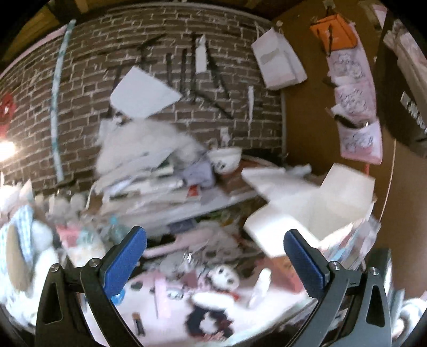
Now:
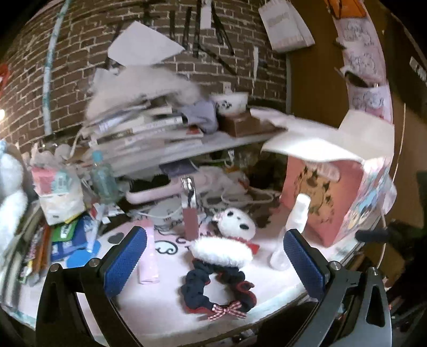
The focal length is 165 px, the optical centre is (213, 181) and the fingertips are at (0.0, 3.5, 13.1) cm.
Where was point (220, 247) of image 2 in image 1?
[210, 298]
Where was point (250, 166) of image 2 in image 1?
[243, 218]
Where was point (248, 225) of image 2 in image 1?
[233, 279]
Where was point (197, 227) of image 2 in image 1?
[197, 280]
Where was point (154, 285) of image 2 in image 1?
[168, 320]
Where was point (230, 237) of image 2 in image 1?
[219, 290]
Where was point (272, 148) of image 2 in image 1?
[250, 228]
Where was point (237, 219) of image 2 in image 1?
[225, 275]
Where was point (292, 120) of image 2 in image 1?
[277, 185]
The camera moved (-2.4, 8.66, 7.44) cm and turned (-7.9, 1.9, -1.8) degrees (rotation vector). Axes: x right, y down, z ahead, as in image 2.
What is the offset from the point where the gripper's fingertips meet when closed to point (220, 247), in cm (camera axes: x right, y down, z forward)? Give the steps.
Match in image 1: (210, 298)
Lens distortion: too large to triangulate
Depth by eye ≈ 15.8 cm
Right of the camera ≈ 0.8 cm
Down from the camera ≈ 6.6 cm
Offset = (right, down, depth) − fingertips = (0.8, 6.6, 15.8) − (0.0, 3.5, 13.1) = (0.8, 3.1, 2.7) cm
Between the fingers? no
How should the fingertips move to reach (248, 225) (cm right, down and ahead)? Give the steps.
Match in image 1: (233, 279)
Lens distortion: too large to triangulate
Depth by eye ≈ 21.9 cm
Right of the camera ≈ 4.9 cm
Down from the camera ≈ 6.0 cm
Offset = (right, down, depth) − fingertips = (4.9, 6.0, 21.9) − (0.0, 3.5, 13.1) = (4.9, 2.5, 8.8) cm
Between the fingers? no
